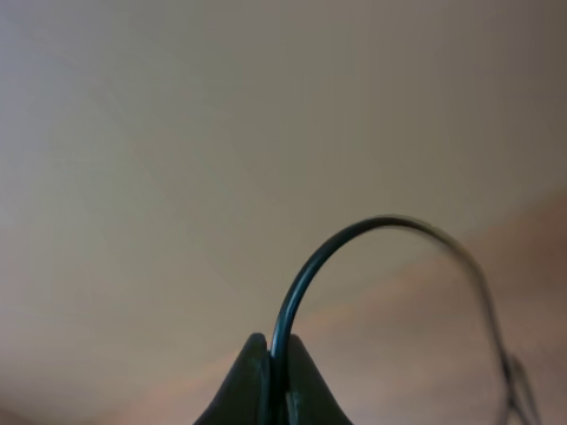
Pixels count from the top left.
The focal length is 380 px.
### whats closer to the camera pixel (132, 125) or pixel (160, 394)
Pixel (132, 125) sits closer.

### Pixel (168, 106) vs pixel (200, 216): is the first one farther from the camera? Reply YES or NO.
NO

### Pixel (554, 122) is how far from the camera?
Close to 446 millimeters.

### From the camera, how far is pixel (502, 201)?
Maybe 509 millimeters.

